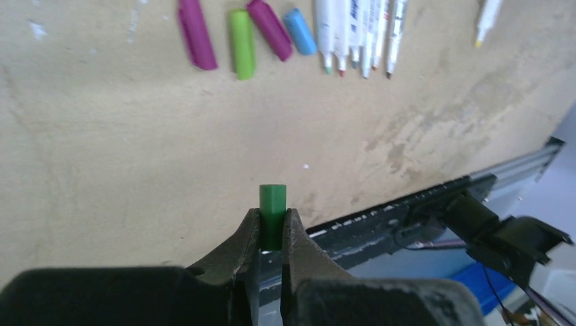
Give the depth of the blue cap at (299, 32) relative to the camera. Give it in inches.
About 7.6in

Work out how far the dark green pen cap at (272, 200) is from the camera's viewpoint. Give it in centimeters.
About 13.3cm

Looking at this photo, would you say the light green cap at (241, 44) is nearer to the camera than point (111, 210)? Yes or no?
Yes

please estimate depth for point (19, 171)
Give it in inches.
About 6.9in

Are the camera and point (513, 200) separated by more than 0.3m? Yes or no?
Yes

